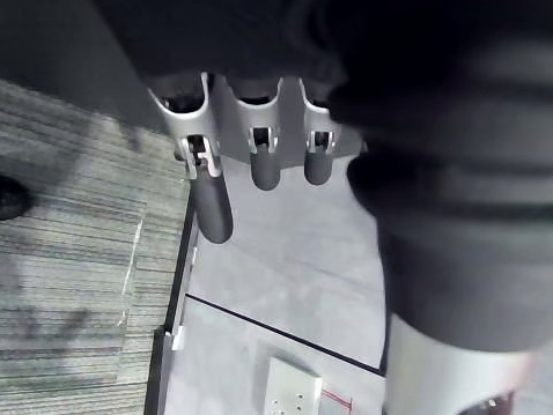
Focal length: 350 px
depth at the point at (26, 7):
189 mm
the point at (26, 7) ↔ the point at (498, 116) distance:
227 mm
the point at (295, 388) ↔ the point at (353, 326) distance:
109 mm
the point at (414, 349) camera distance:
61 mm
